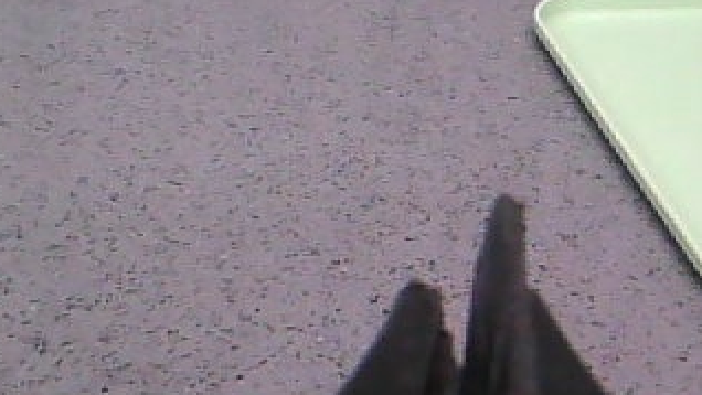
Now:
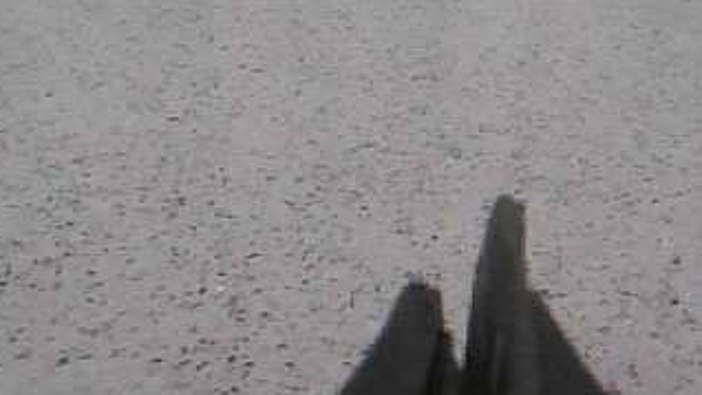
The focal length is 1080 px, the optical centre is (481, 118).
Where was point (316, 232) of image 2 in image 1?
out of view
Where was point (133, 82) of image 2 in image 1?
out of view
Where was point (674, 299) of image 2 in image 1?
out of view
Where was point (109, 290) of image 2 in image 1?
out of view
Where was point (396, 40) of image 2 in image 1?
out of view
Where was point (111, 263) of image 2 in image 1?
out of view
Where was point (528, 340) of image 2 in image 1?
on the gripper
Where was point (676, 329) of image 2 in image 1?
out of view
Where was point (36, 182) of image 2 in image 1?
out of view
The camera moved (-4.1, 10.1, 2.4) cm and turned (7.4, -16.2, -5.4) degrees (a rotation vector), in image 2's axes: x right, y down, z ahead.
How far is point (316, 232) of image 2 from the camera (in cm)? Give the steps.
Match in image 1: out of view, so can't triangulate
Estimated depth ≈ 29.9 cm
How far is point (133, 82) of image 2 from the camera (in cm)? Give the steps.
Match in image 1: out of view, so can't triangulate
Estimated depth ≈ 39.0 cm
